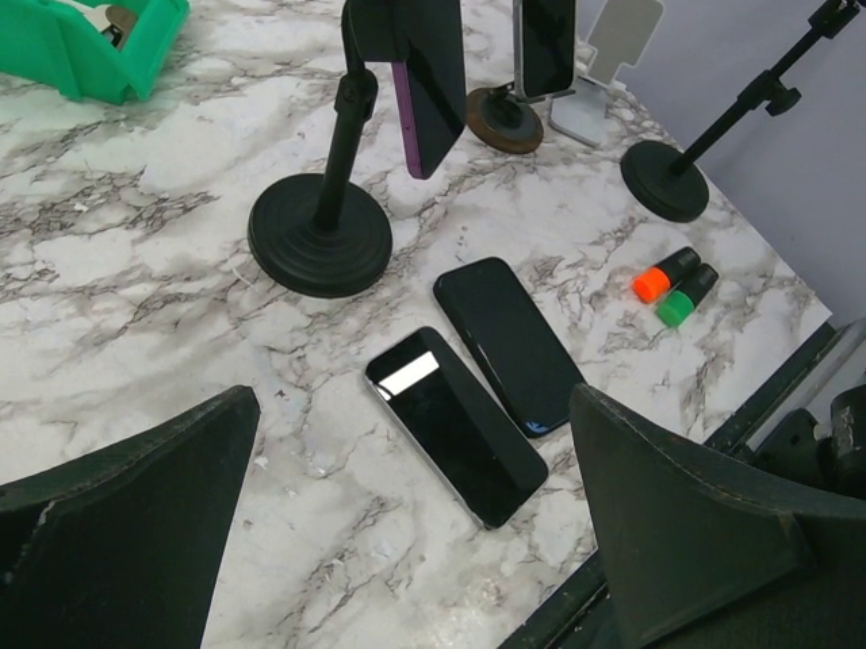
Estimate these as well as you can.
**Question:** Would the purple-edged phone @ (430, 77) need a longer hook than the black phone @ (447, 411) to pull it in to the camera?
**Answer:** No.

**Question:** If a printer prints this photo starting from its top edge, which of the black phone @ (447, 411) or the purple-edged phone @ (430, 77) gets printed first?
**Answer:** The purple-edged phone.

**Question:** With y pointing up, when moving the mouse from the purple-edged phone @ (430, 77) to the black phone @ (447, 411), is the vertical offset negative or positive?
**Answer:** Negative.

